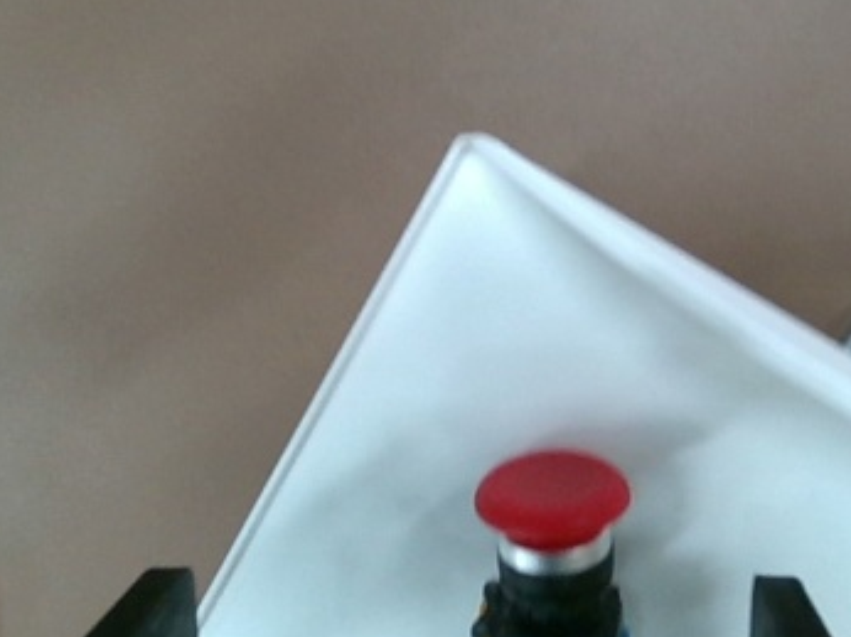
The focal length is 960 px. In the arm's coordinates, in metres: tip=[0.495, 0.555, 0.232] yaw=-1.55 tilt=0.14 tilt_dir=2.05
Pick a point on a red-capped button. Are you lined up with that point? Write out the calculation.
Red-capped button: pixel (552, 498)
Going straight down, the gripper lands at: (546, 412)
Error right in the image: about 0.004 m
Error up in the image: about -0.014 m
Image right, in the arm's axes = (cos(yaw), sin(yaw)) = (cos(-1.55), sin(-1.55)) = (0.021, -1.000)
Image up, in the arm's axes = (-sin(yaw), cos(yaw)) = (1.000, 0.021)
Move = error right * image right + error up * image up = 0.004 * (0.021, -1.000) + (-0.014) * (1.000, 0.021) = (-0.014, -0.004) m
New position = tip + move = (0.495, 0.555) + (-0.014, -0.004) = (0.481, 0.551) m
Distance to move = sqrt((-0.014)^2 + (-0.004)^2) = 0.015 m
Lined up (within 0.02 m)? 0.015 < 0.02, so yes
